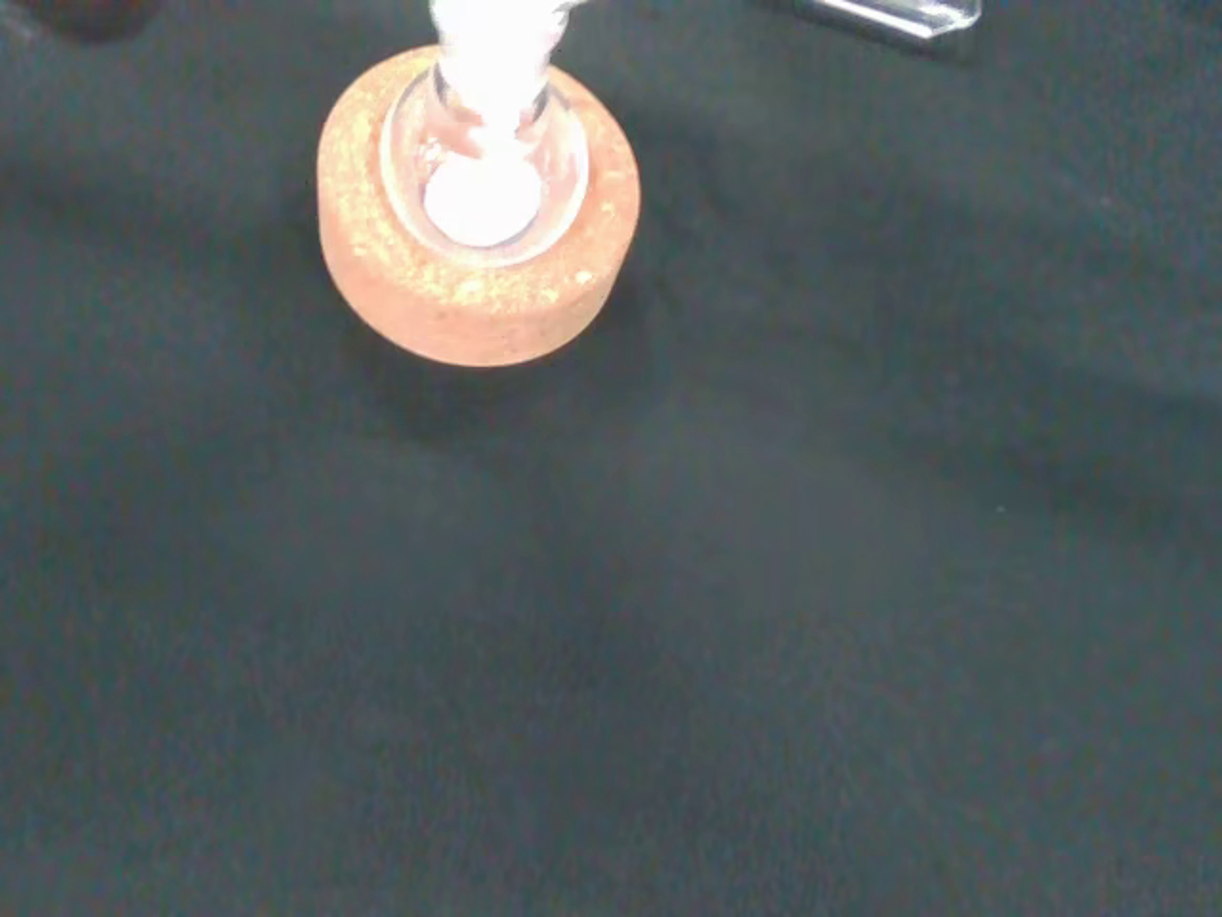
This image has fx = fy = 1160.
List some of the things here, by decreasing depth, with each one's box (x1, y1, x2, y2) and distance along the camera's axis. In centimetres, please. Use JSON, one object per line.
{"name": "round cork ring", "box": [317, 48, 640, 367], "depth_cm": 27.7}
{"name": "clear glass object", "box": [380, 0, 588, 267], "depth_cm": 27.0}

